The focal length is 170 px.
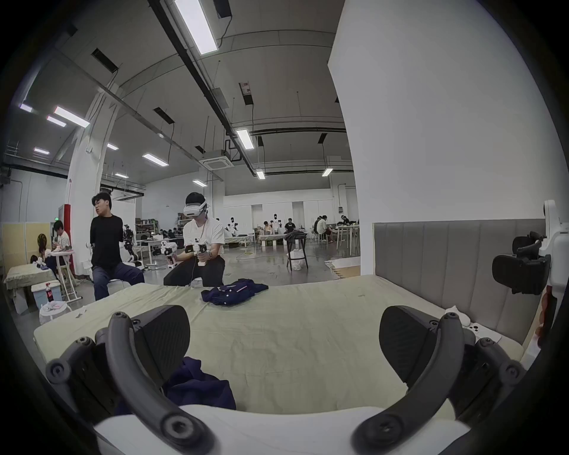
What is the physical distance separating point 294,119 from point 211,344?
22.953ft

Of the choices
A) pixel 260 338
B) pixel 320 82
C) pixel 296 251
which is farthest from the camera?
pixel 320 82

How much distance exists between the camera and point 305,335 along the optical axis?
0.538 m

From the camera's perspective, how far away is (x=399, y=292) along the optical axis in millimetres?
746

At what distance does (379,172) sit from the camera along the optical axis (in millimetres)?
1138

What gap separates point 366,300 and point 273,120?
6.825 meters

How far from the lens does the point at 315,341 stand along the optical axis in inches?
19.34

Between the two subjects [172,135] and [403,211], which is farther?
[172,135]

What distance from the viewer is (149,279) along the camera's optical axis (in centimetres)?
261.5

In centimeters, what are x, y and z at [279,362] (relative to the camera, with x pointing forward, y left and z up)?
(39.9, 1.5, -40.1)

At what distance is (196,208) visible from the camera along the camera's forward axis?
132.3cm

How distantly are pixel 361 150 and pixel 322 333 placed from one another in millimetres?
1510

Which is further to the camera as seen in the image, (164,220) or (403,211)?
(164,220)

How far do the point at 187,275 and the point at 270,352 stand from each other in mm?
1125

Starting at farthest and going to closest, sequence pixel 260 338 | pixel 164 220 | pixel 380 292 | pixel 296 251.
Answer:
1. pixel 164 220
2. pixel 296 251
3. pixel 380 292
4. pixel 260 338

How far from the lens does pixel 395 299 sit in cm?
68.0

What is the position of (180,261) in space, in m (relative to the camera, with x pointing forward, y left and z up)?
(1.260, 0.903, -0.287)

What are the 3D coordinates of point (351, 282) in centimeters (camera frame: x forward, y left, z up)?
(103.3, -44.1, -36.4)

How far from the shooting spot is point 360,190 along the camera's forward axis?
1.511 meters

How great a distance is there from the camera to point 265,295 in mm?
946

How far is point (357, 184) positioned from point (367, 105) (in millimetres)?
782

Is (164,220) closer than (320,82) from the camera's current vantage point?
No

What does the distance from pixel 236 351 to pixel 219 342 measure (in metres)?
0.081
